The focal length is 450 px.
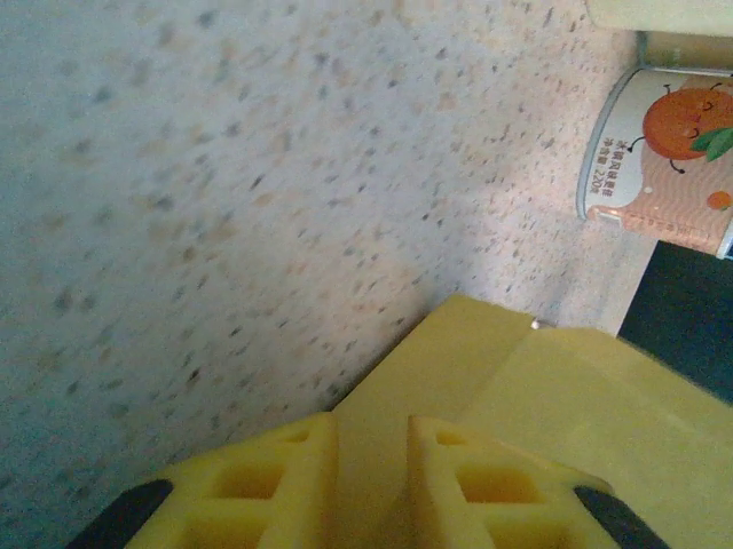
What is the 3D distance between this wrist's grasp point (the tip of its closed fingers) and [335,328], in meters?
0.029

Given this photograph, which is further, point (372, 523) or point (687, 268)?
point (687, 268)

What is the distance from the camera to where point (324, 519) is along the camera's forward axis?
75 mm

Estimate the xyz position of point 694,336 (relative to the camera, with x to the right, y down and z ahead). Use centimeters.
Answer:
(39.7, 7.6, 53.3)

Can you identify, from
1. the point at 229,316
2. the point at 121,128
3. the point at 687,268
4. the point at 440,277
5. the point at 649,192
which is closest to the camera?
the point at 121,128

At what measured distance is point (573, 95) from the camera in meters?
0.166

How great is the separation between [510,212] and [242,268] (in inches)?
4.40

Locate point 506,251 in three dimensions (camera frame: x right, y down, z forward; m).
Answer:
(0.055, -0.009, 0.174)

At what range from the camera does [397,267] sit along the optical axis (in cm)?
12.1

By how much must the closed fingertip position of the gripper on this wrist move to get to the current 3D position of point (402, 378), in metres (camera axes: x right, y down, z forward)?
(0.008, -0.006, 0.027)

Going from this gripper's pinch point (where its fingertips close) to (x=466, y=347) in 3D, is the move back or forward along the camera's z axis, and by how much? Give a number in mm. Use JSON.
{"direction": "forward", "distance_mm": 29}

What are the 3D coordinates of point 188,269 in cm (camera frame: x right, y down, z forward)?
(-3.0, -0.1, 7.5)

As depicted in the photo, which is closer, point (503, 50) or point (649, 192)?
point (503, 50)

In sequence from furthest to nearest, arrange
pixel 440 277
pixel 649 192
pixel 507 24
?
pixel 649 192 > pixel 440 277 > pixel 507 24

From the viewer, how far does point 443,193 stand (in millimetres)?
125

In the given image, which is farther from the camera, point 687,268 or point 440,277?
point 687,268

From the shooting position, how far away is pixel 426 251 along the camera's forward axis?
0.129m

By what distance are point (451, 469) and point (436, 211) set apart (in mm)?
75

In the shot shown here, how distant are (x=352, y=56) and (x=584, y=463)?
0.316ft

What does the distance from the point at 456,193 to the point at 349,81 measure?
55mm

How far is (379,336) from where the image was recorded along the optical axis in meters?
0.127

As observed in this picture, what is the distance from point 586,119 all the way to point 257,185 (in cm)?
16.3

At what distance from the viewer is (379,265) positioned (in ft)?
0.377

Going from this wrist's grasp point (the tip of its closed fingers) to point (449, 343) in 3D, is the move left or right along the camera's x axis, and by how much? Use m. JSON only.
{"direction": "right", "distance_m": 0.022}

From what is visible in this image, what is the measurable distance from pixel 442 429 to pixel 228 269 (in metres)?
0.048

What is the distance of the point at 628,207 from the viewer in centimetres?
20.0

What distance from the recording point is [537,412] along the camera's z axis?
103mm
